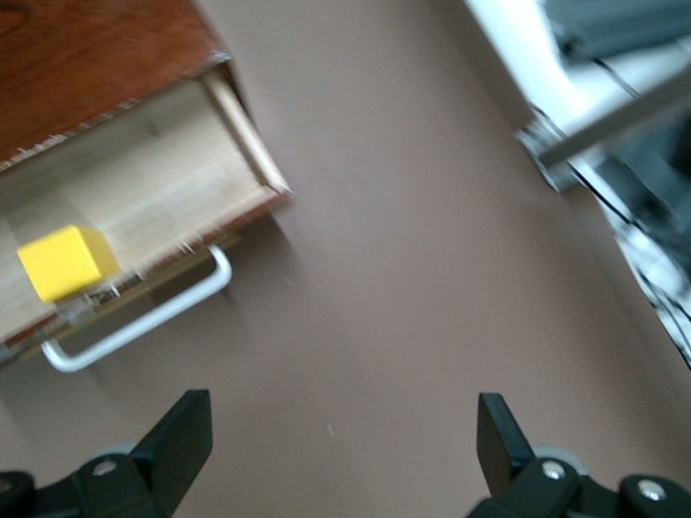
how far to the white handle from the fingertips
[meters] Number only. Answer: 0.332
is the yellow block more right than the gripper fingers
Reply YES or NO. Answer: NO
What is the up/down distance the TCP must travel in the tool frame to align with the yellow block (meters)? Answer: up: 0.017
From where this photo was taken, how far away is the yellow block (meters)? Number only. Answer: 0.370
